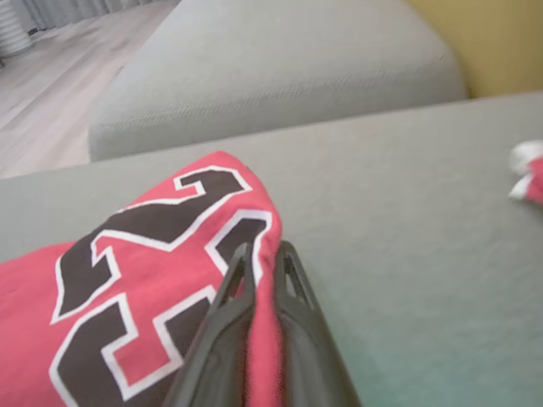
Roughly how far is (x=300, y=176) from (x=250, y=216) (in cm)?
14.2

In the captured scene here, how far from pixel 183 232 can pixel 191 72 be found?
1.534 ft

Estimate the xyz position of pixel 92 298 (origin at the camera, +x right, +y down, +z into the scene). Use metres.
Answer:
(-0.056, 0.030, 0.108)

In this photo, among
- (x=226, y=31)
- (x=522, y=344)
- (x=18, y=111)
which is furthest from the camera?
(x=18, y=111)

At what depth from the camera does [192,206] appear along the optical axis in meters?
0.113

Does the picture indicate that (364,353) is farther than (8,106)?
No

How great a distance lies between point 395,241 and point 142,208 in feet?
0.413

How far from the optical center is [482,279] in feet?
0.520

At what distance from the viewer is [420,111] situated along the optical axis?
0.308m

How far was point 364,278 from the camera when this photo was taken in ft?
0.550

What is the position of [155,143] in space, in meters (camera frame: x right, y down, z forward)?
(-0.162, -0.084, 0.494)

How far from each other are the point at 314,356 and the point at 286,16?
0.646 meters

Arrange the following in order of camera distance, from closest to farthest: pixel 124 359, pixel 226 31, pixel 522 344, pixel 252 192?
pixel 124 359 → pixel 252 192 → pixel 522 344 → pixel 226 31

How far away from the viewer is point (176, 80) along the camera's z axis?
0.517 meters

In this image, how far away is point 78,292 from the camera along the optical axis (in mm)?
113

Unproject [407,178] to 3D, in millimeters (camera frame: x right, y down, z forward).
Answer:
(84, -15, 223)

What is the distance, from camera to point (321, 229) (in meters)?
0.198

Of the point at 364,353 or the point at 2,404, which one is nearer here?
the point at 2,404

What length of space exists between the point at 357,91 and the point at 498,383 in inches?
15.46

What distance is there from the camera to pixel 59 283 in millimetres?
122

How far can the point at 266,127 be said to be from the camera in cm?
47.6

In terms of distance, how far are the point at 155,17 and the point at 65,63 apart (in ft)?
2.744

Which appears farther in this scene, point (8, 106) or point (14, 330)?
point (8, 106)
